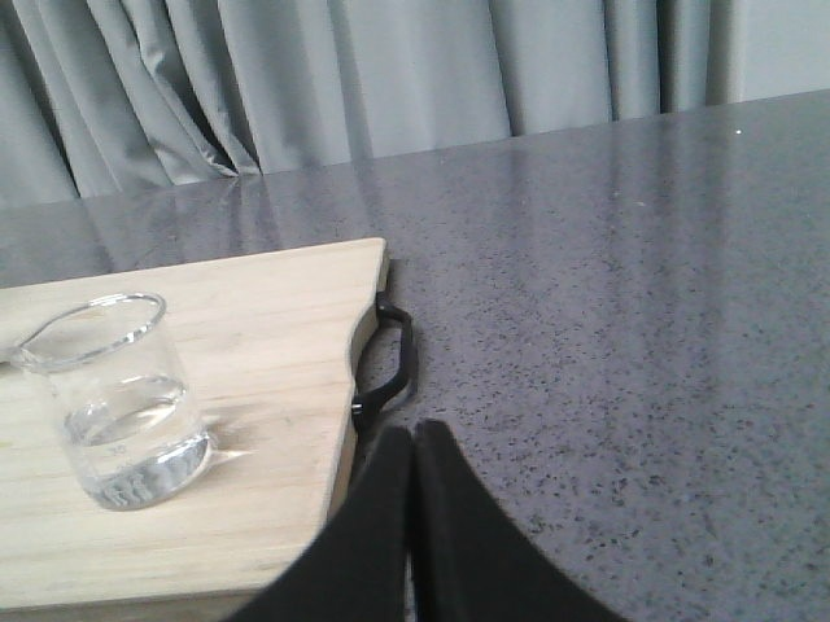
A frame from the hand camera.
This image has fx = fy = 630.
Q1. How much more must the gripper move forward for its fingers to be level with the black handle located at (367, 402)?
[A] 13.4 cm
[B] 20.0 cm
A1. [A]

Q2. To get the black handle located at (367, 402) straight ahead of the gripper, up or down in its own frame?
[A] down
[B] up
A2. [A]

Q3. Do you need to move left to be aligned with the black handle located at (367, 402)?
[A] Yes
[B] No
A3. [A]

